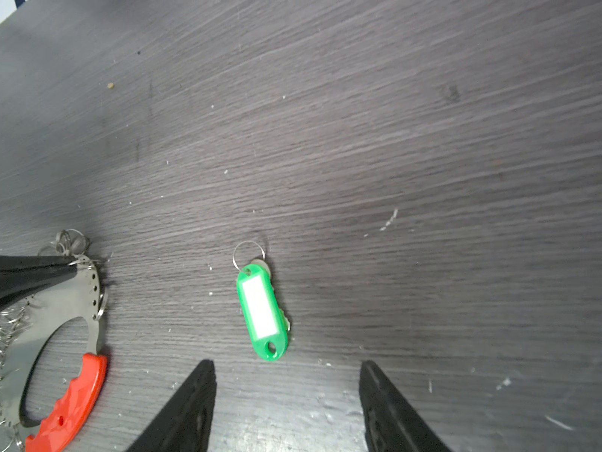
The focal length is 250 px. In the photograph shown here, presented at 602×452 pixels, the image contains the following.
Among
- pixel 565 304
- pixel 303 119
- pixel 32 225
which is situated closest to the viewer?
pixel 565 304

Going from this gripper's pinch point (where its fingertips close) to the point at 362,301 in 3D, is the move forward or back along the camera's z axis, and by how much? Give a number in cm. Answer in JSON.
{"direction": "forward", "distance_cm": 2.9}

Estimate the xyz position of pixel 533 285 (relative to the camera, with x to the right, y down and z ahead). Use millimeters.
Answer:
(90, 21, 103)

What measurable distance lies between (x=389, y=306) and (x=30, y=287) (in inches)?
8.47

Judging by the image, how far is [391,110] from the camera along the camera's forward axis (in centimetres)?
13.0

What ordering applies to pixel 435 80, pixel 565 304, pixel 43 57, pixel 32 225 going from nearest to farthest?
pixel 565 304
pixel 435 80
pixel 32 225
pixel 43 57

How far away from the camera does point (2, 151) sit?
0.909 feet

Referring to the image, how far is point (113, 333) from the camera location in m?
0.177

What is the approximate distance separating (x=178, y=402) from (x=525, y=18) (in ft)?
0.628

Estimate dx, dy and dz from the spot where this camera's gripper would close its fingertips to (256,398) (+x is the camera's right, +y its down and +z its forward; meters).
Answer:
(-0.018, 0.036, 0.041)

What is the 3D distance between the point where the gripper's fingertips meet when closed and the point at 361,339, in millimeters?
44

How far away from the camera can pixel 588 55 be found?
10.7 centimetres

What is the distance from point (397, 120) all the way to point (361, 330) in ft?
0.320

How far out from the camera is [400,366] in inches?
4.48

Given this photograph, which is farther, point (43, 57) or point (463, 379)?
point (43, 57)

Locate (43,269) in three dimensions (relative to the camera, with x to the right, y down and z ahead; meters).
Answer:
(-0.168, 0.027, 0.155)

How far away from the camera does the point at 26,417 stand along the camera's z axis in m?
0.202

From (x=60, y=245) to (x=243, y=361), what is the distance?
7.97 inches

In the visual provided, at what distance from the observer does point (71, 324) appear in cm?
19.6

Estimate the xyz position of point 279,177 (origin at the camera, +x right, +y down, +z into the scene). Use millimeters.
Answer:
(-13, -26, 147)

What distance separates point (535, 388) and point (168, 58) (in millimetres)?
279

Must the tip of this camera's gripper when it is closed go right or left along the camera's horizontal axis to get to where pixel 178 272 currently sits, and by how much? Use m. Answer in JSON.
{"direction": "left", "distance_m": 0.075}

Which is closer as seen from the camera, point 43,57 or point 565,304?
point 565,304

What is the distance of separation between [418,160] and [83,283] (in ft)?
0.830

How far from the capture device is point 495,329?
10.5 cm

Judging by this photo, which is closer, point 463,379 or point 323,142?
point 463,379

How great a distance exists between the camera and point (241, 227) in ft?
0.496
